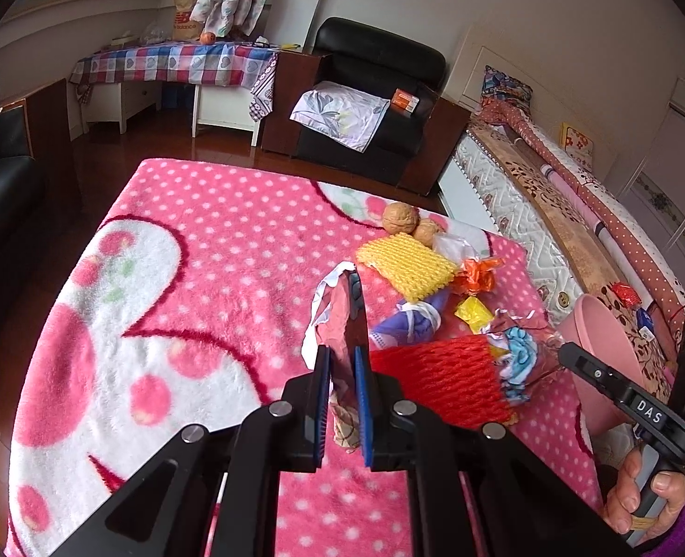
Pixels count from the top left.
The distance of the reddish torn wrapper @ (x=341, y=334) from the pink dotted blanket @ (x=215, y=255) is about 15 cm.
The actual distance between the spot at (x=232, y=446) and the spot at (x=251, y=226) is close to 22 cm.
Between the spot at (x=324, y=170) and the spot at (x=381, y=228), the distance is 115 cm.
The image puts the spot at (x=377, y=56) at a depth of 131 cm.
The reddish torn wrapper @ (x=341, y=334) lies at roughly 12 cm from the camera.
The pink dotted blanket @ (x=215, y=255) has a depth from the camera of 22 cm.
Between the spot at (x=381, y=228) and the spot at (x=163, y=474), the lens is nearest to the spot at (x=163, y=474).
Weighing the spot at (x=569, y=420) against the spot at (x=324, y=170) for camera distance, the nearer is the spot at (x=569, y=420).
